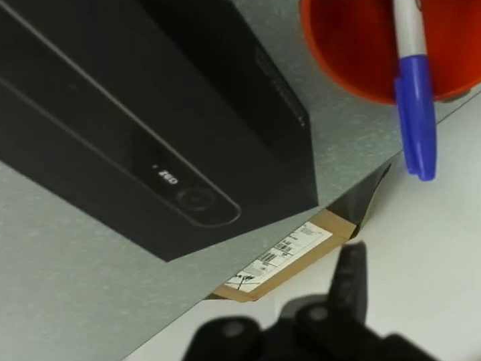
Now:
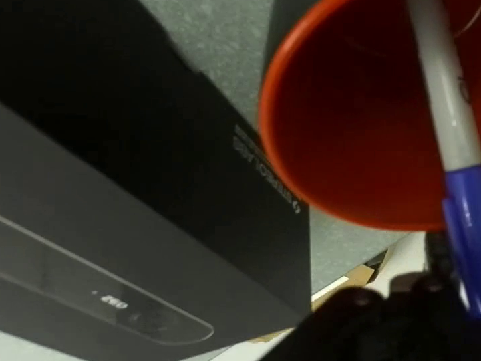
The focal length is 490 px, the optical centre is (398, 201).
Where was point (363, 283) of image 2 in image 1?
[345, 239]
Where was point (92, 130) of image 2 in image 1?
[172, 21]
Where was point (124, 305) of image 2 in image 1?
[175, 180]
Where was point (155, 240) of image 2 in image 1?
[210, 114]
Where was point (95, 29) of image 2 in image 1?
out of view
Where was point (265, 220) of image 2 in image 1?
[281, 122]
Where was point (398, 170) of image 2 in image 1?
[389, 64]
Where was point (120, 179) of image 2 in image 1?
[191, 58]
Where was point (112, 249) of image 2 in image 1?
[176, 122]
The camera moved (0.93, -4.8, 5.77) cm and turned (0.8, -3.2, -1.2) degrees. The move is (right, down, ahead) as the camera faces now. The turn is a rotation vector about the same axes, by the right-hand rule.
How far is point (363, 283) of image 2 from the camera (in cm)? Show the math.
Match in image 1: (345, 239)
Lens distortion: small
Corrected for the turn = (345, 239) rotated by (-0.8, 3.2, 1.2) degrees = (372, 245)
Disparity in y = 245 - 283 = -38 px
Pixels from centre = 245 - 201 = 44 px
Depth = (focal length * move down - pixels from centre * move ahead) / disparity = (490 * (-4.8) - 44 * 5.77) / (-38) = (-2352 - 253.88) / (-38) = -2605.88 / (-38) = 68.6 cm
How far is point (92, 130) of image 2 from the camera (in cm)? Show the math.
Match in image 1: (172, 21)
Lens distortion: small
Corrected for the turn = (172, 21) rotated by (-0.8, 3.2, 1.2) degrees = (209, 29)
Disparity in x = 209 - 92 = 117 px
Pixels from centre = 209 - 398 = -189 px
Depth = (focal length * move right - pixels from centre * move ahead) / disparity = (490 * 0.93 - (-189) * 5.77) / 117 = (455.7 - (-1090.53)) / 117 = 1546.23 / 117 = 13.2 cm
